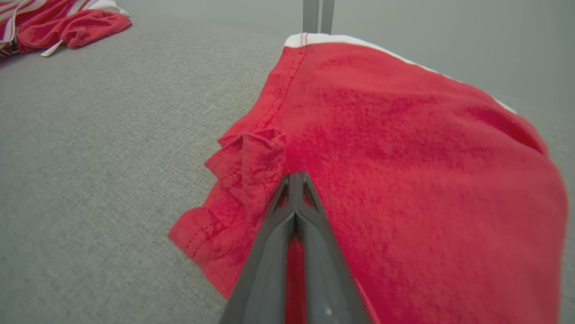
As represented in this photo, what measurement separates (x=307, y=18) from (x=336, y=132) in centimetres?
56.4

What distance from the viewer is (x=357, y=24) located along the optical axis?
511 millimetres

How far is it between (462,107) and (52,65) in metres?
0.430

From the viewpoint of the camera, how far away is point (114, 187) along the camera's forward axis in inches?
5.78

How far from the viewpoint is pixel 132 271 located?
0.377 feet

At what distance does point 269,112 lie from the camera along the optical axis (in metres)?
0.140

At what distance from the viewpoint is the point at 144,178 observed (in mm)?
150

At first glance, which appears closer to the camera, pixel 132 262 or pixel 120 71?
pixel 132 262

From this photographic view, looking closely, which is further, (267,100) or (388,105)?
(267,100)

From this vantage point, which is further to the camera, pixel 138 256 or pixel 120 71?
pixel 120 71

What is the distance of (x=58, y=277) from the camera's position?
11.5 cm

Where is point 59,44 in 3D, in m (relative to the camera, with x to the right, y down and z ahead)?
(-0.324, -0.167, 0.301)

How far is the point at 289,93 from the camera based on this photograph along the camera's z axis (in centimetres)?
14.1

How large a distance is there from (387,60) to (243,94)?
126 mm

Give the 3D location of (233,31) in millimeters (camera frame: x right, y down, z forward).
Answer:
(-78, -189, 324)

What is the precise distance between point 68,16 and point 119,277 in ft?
1.378

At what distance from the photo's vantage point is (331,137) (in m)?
0.118

